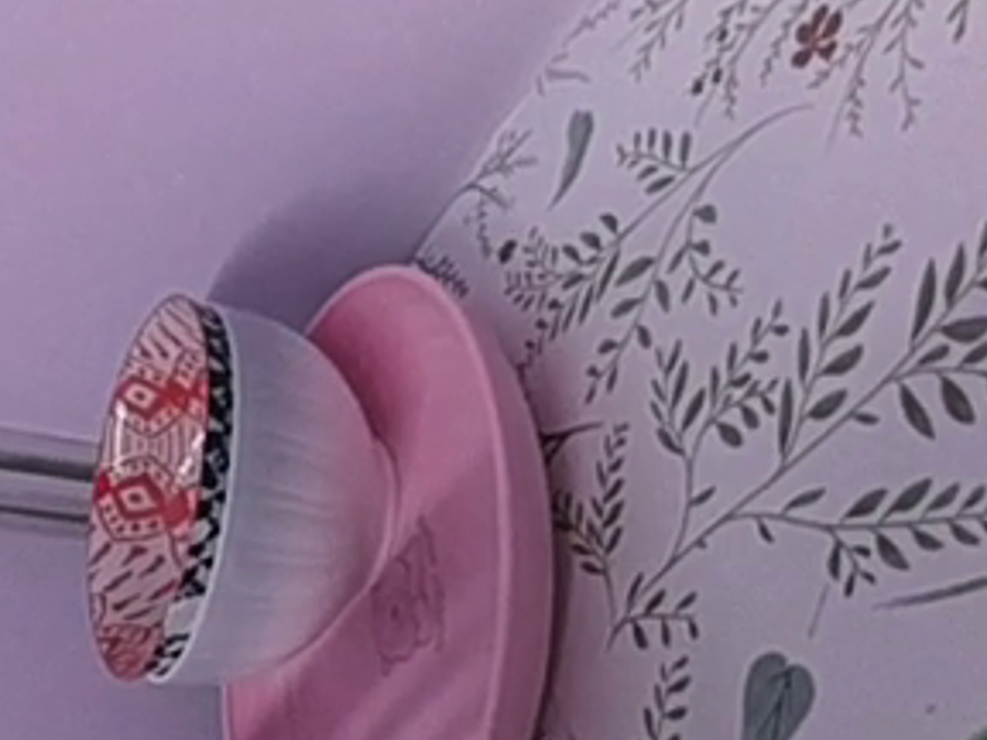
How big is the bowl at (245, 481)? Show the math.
True size ≈ 10.6 cm
Opposite edges: (210, 683), (271, 318)
Apparent size = √((271 − 210)² + (683 − 318)²) = 370 px
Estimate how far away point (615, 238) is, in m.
0.289
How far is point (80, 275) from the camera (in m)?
0.388
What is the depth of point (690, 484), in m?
0.253
